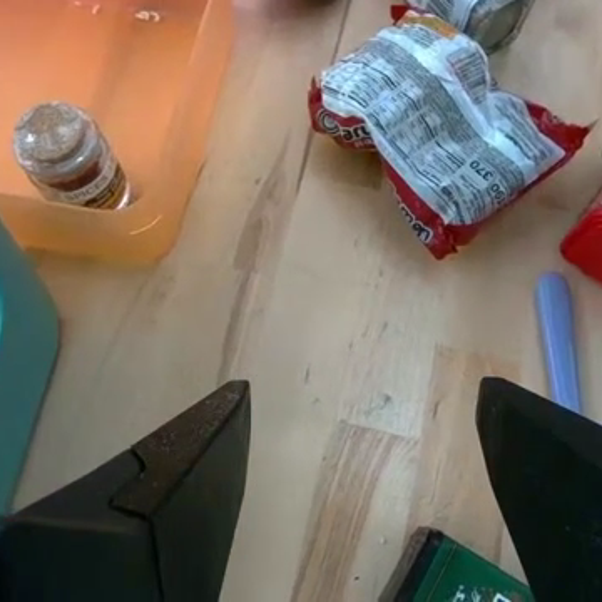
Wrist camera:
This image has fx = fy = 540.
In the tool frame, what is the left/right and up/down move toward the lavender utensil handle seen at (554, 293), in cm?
11.3 cm right / 3.4 cm down
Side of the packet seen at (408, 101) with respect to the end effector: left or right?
right
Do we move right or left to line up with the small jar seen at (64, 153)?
left
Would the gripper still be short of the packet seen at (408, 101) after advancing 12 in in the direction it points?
no
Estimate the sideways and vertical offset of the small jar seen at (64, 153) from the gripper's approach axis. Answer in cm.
12.2 cm left / 3.8 cm up
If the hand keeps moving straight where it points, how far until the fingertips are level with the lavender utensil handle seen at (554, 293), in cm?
16.9 cm
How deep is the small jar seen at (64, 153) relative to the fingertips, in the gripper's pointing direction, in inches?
5.9 in
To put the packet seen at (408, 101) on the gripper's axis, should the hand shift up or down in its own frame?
up
